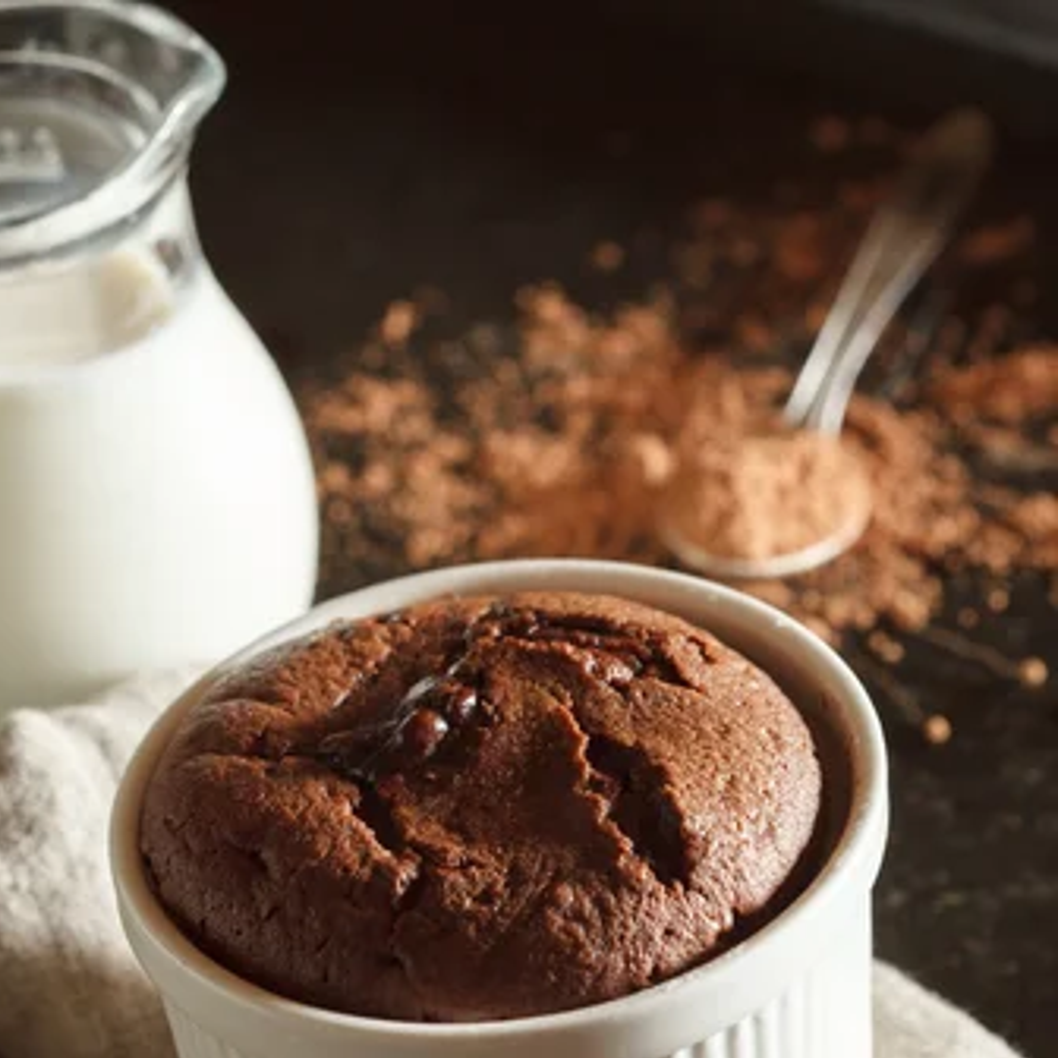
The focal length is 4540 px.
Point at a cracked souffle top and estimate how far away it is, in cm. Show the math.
Position in the image: (483, 807)
Edge pixels: (143, 839), (817, 776)
Size in pixels = sqrt((817 - 143)**2 + (839 - 776)**2) = 677 px
Actual size ~ 7.6 cm
Depth = focal length * actual size / size in pixels = 4540 * 7.6 / 677 = 51.0 cm
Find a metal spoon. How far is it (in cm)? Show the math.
Position in the image: (867, 319)
Edge pixels: (738, 577), (971, 111)
Size in pixels = sqrt((971 - 738)**2 + (577 - 111)**2) = 521 px
Actual size ~ 8.5 cm
Depth = focal length * actual size / size in pixels = 4540 * 8.5 / 521 = 74.1 cm
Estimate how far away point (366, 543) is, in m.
0.69
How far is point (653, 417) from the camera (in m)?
0.71
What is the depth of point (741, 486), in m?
0.67
